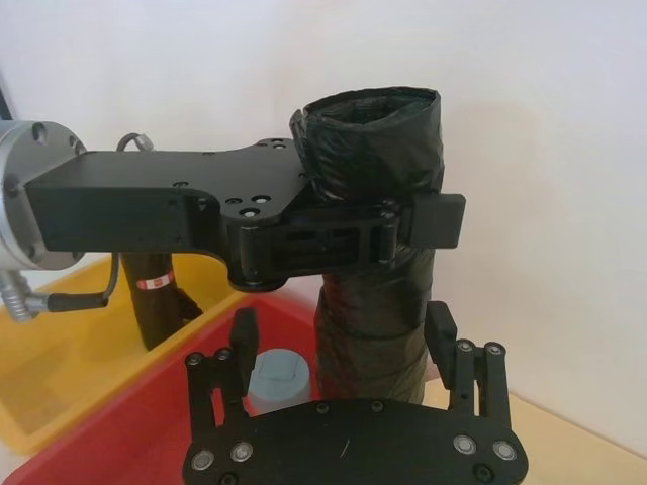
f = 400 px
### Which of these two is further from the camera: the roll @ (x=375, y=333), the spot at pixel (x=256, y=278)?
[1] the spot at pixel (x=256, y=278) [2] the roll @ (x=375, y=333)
2

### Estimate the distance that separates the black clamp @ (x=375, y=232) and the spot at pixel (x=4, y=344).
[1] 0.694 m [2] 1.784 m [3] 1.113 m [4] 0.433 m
4

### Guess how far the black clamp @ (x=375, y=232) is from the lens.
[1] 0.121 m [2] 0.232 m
1

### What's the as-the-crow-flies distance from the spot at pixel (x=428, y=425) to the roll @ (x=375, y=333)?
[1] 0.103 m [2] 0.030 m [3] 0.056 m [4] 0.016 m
3

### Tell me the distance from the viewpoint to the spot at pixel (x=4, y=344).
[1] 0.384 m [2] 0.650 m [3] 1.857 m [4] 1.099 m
1

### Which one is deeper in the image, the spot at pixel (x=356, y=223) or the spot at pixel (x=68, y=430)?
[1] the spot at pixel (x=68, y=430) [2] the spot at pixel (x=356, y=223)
1

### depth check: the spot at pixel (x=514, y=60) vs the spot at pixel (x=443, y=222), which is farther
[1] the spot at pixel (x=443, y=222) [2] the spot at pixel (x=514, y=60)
2

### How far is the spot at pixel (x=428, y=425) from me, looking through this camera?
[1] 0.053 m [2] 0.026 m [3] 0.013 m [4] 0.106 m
4

